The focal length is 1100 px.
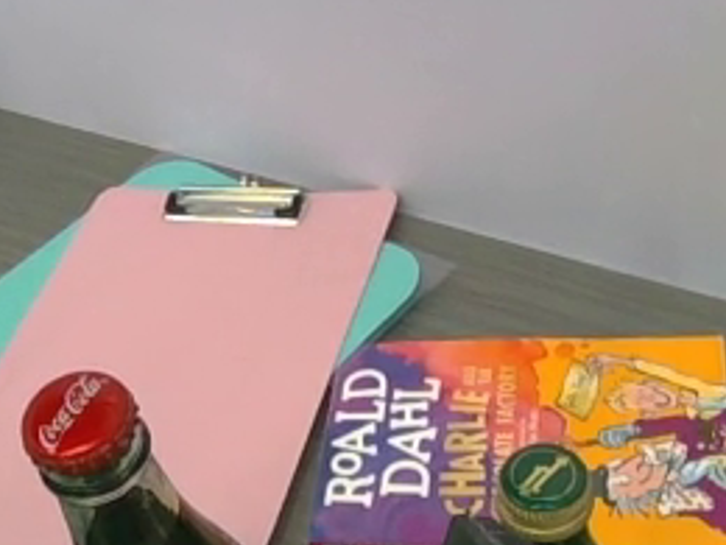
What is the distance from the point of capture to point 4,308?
2.277ft

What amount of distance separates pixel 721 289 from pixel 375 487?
0.220 m

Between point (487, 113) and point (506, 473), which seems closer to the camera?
point (506, 473)

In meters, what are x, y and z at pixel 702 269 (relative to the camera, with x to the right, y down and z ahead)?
(0.178, 0.001, 0.616)

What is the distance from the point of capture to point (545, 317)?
24.67 inches

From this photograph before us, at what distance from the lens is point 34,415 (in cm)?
24.5

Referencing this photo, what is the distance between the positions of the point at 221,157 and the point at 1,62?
0.665 feet

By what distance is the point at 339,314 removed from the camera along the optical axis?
2.081 ft

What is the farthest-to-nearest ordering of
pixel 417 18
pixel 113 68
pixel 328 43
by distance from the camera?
1. pixel 113 68
2. pixel 328 43
3. pixel 417 18

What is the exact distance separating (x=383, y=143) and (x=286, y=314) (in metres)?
0.119

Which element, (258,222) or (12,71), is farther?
(12,71)

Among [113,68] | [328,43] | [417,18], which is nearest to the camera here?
[417,18]

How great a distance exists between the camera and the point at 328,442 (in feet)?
1.854

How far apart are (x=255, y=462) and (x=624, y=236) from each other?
23.7 centimetres

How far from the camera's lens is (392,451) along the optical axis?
55.6 cm

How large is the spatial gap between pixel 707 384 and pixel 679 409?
0.065ft

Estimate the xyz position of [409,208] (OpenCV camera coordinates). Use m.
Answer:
(0.027, -0.038, 0.702)

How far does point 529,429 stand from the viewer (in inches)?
21.85

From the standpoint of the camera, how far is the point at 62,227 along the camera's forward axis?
0.748 metres

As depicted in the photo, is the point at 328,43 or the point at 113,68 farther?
the point at 113,68

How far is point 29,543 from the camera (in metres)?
0.552

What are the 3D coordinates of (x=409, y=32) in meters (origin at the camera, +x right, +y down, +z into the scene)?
(0.022, -0.126, 0.610)

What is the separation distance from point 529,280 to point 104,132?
0.350 m
